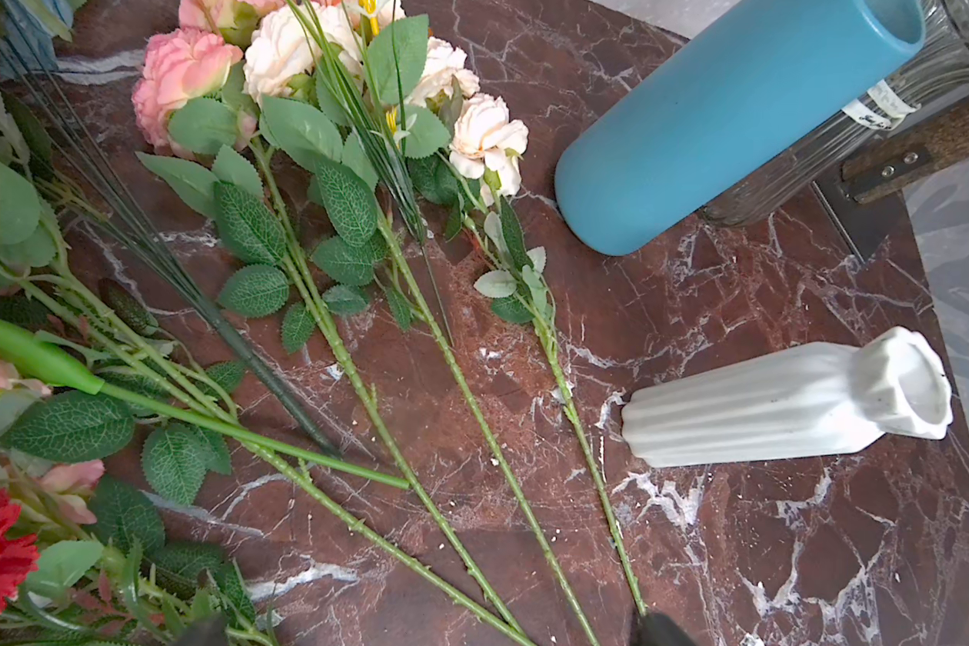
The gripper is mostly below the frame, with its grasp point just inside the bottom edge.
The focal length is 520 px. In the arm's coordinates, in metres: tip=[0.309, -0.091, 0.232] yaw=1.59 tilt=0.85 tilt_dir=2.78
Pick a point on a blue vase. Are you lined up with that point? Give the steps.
Blue vase: pixel (825, 30)
Where the gripper would land if lowered vertically: (277, 562)
Offset right in the image ≈ 0.218 m
Offset up in the image ≈ 0.237 m
Image right, in the arm's axes = (cos(yaw), sin(yaw)) = (cos(1.59), sin(1.59)) = (-0.019, 1.000)
Image up, in the arm's axes = (-sin(yaw), cos(yaw)) = (-1.000, -0.019)
Move = offset right * image right + offset up * image up = 0.218 * (-0.019, 1.000) + 0.237 * (-1.000, -0.019) = (-0.241, 0.213) m
Goal = tip + move = (0.309, -0.091) + (-0.241, 0.213) = (0.068, 0.122) m
Length of the move = sqrt((-0.241)^2 + 0.213^2) = 0.322 m
Lined up (within 0.02 m)? 0.322 >= 0.02, so no
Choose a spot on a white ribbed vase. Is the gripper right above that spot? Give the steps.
White ribbed vase: pixel (814, 398)
Where the gripper would land if lowered vertically: (277, 562)
Offset right in the image ≈ 0.255 m
Offset up in the image ≈ 0.078 m
Image right, in the arm's axes = (cos(yaw), sin(yaw)) = (cos(1.59), sin(1.59)) = (-0.019, 1.000)
Image up, in the arm's axes = (-sin(yaw), cos(yaw)) = (-1.000, -0.019)
Move = offset right * image right + offset up * image up = 0.255 * (-0.019, 1.000) + 0.078 * (-1.000, -0.019) = (-0.083, 0.254) m
Goal = tip + move = (0.309, -0.091) + (-0.083, 0.254) = (0.226, 0.163) m
Length of the move = sqrt((-0.083)^2 + 0.254^2) = 0.267 m
Lined up (within 0.02 m)? 0.267 >= 0.02, so no
